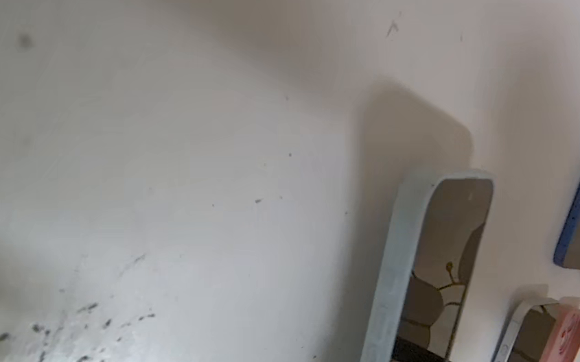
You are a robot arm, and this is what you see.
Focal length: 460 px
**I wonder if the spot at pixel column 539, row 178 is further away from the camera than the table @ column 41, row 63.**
yes

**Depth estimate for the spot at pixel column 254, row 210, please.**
approx. 14.5 cm

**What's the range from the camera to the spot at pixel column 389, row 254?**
approx. 17.2 cm

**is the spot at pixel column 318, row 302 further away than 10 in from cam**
no

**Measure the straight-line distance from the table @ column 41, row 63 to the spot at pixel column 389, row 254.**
approx. 12.1 cm

